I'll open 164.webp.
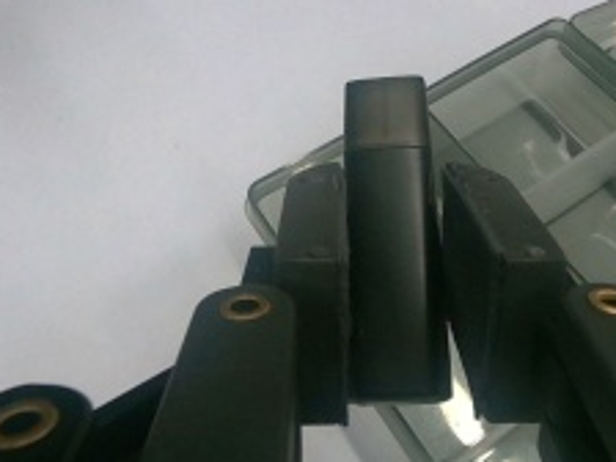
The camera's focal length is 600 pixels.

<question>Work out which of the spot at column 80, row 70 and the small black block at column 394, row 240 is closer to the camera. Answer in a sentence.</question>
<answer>Between the spot at column 80, row 70 and the small black block at column 394, row 240, the one more in the foreground is the small black block at column 394, row 240.</answer>
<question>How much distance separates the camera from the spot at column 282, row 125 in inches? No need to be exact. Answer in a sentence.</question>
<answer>The spot at column 282, row 125 appears at a camera distance of 10 inches.</answer>
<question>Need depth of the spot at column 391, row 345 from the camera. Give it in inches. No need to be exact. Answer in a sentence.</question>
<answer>Relative to the camera, the spot at column 391, row 345 sits at a depth of 4 inches.</answer>
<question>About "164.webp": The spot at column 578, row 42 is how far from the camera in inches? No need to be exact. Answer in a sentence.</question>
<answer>The camera's distance to the spot at column 578, row 42 comes out to 8 inches.</answer>
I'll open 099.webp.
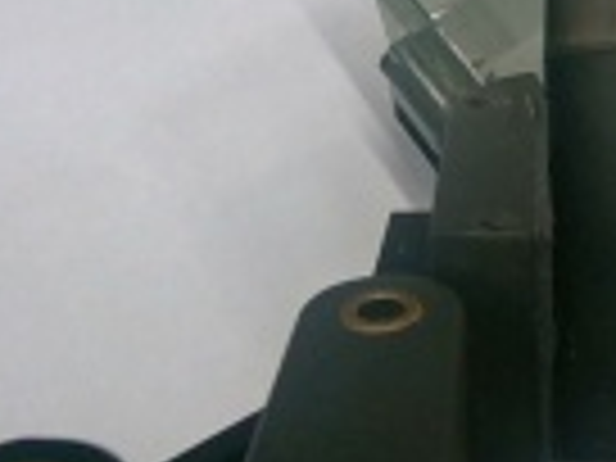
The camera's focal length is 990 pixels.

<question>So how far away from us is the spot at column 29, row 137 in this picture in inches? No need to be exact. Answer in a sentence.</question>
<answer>The spot at column 29, row 137 appears at a camera distance of 10 inches.</answer>
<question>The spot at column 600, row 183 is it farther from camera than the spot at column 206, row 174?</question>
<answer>Nope</answer>
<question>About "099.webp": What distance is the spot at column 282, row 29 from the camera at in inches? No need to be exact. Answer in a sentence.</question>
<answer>From the lens, the spot at column 282, row 29 is about 10 inches away.</answer>
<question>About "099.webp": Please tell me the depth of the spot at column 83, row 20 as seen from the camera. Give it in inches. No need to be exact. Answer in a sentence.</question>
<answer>The z-distance from the camera to the spot at column 83, row 20 is 10 inches.</answer>
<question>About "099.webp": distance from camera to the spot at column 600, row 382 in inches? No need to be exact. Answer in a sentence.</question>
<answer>The camera's distance to the spot at column 600, row 382 comes out to 3 inches.</answer>
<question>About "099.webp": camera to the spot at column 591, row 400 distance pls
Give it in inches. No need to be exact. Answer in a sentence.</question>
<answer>The spot at column 591, row 400 is at a depth of 3 inches.</answer>
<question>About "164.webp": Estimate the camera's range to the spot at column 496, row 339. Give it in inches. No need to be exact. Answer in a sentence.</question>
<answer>The z-distance from the camera to the spot at column 496, row 339 is 3 inches.</answer>
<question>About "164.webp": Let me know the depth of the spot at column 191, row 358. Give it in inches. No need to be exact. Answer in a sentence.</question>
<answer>The camera depth at the spot at column 191, row 358 is 3 inches.</answer>
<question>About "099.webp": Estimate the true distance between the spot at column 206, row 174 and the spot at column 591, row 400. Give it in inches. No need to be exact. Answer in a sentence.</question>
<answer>The segment joining the spot at column 206, row 174 and the spot at column 591, row 400 has a length of 6 inches.</answer>
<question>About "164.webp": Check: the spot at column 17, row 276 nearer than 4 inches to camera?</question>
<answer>Nope</answer>
